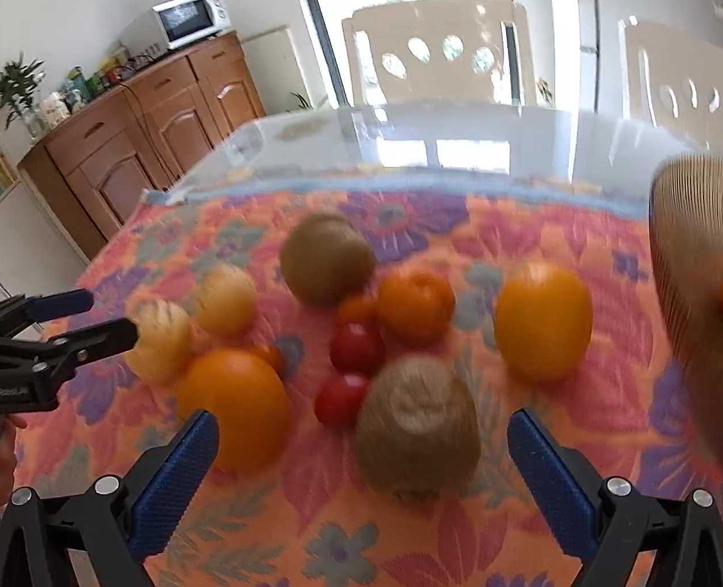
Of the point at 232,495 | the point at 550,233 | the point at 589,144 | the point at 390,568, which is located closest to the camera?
the point at 390,568

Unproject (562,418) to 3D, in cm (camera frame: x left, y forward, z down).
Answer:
(-9.7, 14.2, 5.9)

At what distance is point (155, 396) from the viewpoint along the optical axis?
0.667ft

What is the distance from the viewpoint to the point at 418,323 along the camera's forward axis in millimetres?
175

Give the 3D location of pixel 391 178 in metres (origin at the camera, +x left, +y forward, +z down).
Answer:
(-0.028, 0.320, -0.109)

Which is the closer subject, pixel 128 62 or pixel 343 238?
pixel 343 238

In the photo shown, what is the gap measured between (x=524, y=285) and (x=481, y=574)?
0.128 meters

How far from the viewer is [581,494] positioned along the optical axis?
61mm

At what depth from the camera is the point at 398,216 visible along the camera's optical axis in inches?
10.40

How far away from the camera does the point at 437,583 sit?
0.107 metres

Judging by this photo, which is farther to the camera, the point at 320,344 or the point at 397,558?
the point at 320,344

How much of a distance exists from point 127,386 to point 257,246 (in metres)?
0.155

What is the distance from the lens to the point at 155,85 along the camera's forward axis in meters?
1.053

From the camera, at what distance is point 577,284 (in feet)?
0.450

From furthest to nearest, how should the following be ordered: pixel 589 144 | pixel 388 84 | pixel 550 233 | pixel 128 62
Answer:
1. pixel 128 62
2. pixel 388 84
3. pixel 589 144
4. pixel 550 233

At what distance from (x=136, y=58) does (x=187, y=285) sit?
1.596 metres

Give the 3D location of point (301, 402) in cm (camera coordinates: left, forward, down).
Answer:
(3.2, 18.2, 5.8)

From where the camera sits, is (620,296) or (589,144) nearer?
(620,296)

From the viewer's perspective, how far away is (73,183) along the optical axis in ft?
2.776

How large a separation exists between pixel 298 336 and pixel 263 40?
1.982m

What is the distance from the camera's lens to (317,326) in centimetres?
21.6

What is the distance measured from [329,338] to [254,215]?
0.170 meters

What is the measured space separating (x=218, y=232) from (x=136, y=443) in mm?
205
